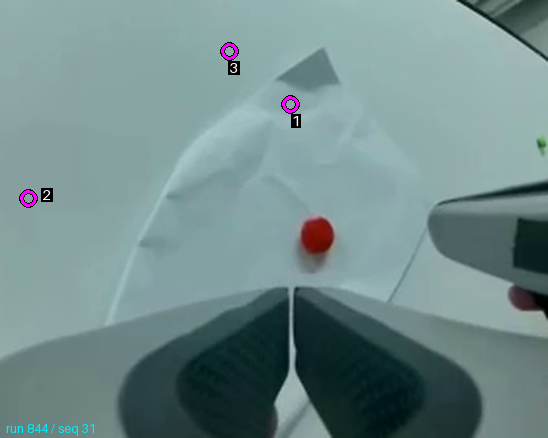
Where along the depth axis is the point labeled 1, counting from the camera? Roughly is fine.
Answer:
Approx. 25 cm
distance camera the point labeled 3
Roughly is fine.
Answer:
Approx. 24 cm
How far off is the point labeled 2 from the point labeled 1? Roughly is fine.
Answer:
Approx. 22 cm
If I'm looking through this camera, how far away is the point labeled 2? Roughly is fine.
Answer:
Approx. 17 cm
